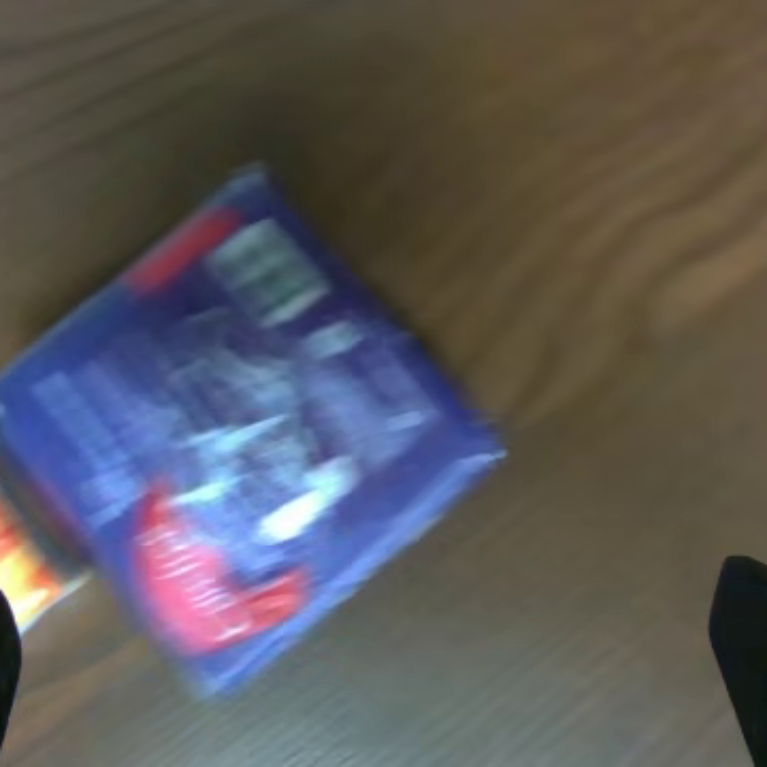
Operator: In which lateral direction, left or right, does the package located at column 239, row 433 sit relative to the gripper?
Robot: Should be left.
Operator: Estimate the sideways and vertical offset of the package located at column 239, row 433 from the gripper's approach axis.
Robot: It's 3.3 centimeters left and 3.1 centimeters down in the gripper's frame.
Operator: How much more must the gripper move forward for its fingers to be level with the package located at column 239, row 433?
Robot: That'd be 11.3 centimeters.
